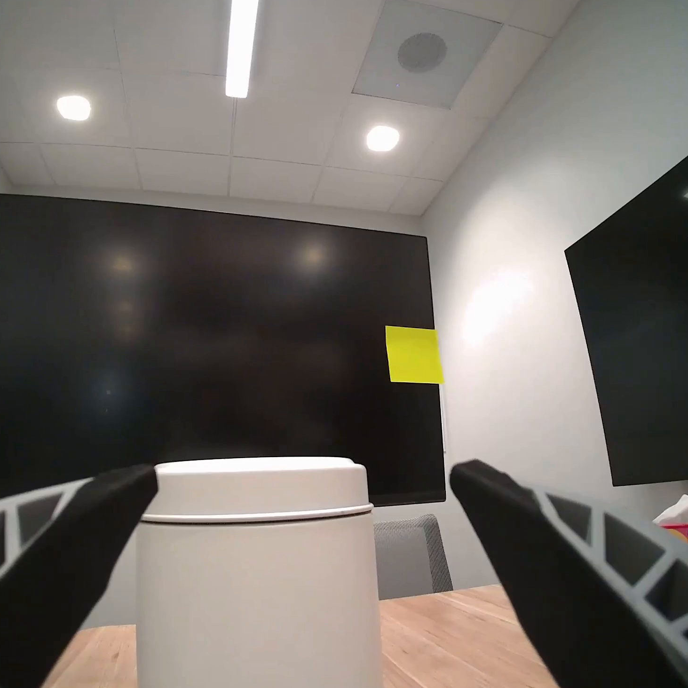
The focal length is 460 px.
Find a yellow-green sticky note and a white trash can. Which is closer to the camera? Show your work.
Yellow-green sticky note: at (415, 356), depth ≈ 58.9 cm
White trash can: at (257, 638), depth ≈ 24.0 cm
Comparison: 24.0 < 58.9
Answer: white trash can
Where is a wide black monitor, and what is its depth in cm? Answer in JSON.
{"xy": [99, 356], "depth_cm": 48.4}
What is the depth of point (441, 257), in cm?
318.5
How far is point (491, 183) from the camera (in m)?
2.579
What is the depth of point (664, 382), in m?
1.347
